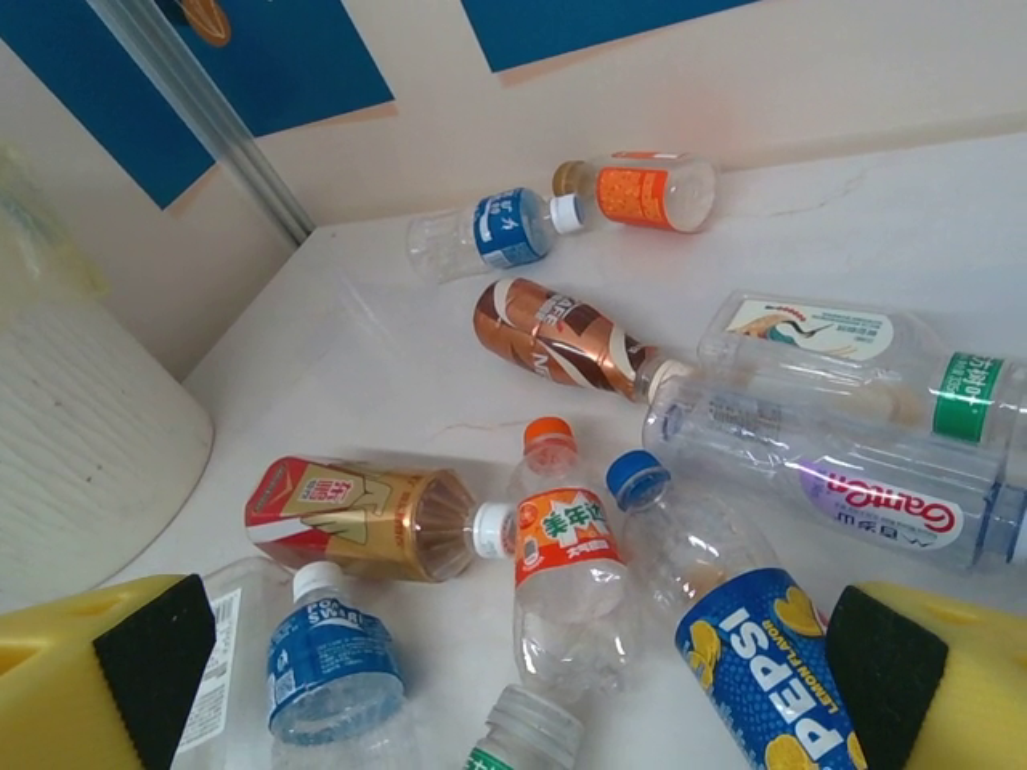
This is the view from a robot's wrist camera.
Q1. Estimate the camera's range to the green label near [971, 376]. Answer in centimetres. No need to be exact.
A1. 28 cm

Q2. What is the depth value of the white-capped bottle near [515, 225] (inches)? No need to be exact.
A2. 21 in

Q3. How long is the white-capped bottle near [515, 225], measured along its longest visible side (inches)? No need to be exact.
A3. 6 in

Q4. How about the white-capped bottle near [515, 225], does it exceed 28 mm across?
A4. yes

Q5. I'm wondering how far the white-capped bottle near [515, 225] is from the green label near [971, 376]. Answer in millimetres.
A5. 347 mm

